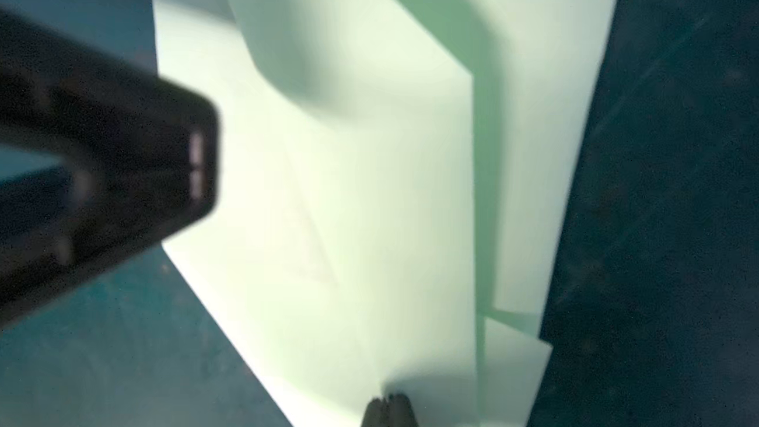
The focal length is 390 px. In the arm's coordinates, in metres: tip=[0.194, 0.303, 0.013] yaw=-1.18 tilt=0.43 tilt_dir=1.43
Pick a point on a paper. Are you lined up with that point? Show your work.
Paper: pixel (361, 145)
Spot straight below the gripper: (382, 407)
Error right in the picture ≈ -0.003 m
Error up in the picture ≈ 0.062 m
Picture right, in the arm's axes = (cos(yaw), sin(yaw)) = (cos(-1.18), sin(-1.18)) = (0.381, -0.925)
Picture up, in the arm's axes = (-sin(yaw), cos(yaw)) = (0.925, 0.381)
Move = error right × picture right + error up × picture up = -0.003 × (0.381, -0.925) + 0.062 × (0.925, 0.381) = (0.056, 0.026) m
Target = tip + move = (0.194, 0.303) + (0.056, 0.026) = (0.250, 0.329) m
Distance to move = √(0.056² + 0.026²) = 0.062 m
Lined up (within 0.02 m)? 0.062 ≥ 0.02, so no
